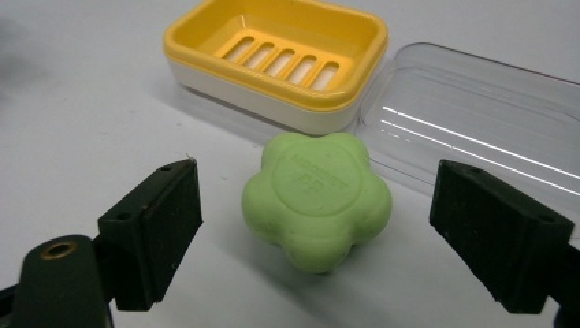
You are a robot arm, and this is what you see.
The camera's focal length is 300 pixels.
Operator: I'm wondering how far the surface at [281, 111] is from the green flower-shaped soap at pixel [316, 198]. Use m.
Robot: 0.067
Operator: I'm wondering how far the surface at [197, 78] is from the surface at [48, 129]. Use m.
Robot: 0.102
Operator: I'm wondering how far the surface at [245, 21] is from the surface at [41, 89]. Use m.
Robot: 0.155
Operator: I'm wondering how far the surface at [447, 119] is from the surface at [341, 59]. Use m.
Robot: 0.082
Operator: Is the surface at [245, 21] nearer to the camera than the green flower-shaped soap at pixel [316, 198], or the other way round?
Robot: green flower-shaped soap at pixel [316, 198]
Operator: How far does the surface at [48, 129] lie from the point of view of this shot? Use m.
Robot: 0.189
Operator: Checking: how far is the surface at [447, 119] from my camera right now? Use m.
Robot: 0.188
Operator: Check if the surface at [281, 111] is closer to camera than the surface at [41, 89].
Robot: Yes
